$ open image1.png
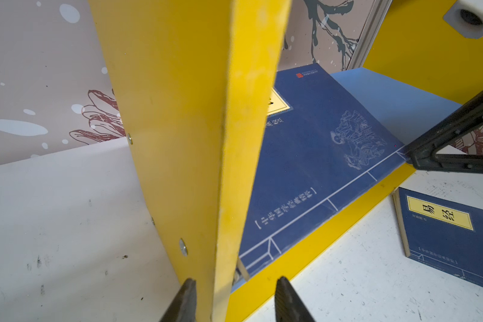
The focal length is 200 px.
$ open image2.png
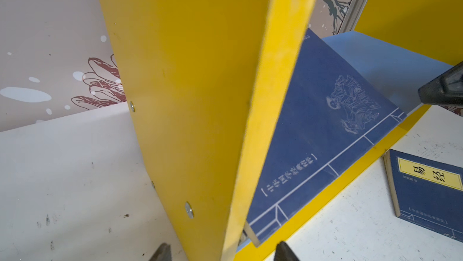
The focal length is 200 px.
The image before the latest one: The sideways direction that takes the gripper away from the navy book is left.
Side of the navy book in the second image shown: right.
